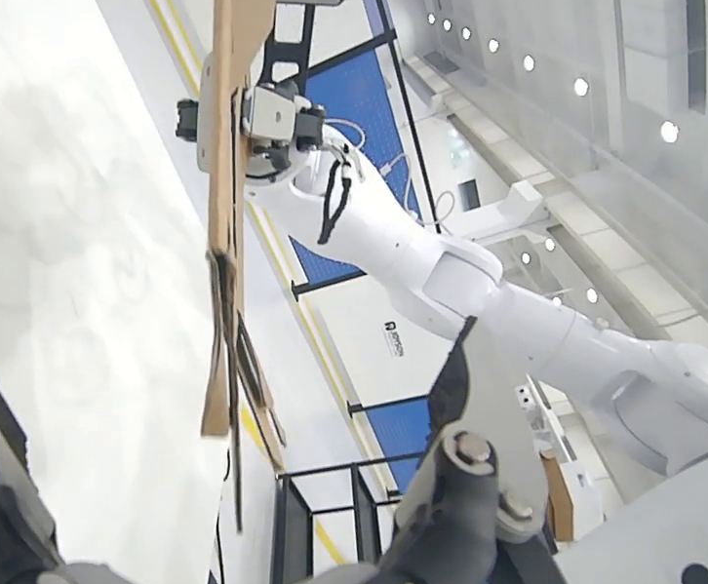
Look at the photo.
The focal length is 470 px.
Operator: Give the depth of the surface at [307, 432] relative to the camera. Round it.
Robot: Approximately 295 cm.
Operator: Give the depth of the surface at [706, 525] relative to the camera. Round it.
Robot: Approximately 41 cm.
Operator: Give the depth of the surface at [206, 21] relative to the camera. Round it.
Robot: Approximately 263 cm.
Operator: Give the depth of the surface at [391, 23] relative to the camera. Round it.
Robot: Approximately 272 cm.
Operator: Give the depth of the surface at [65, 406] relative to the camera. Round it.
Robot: Approximately 30 cm.
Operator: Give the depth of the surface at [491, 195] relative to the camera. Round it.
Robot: Approximately 633 cm.
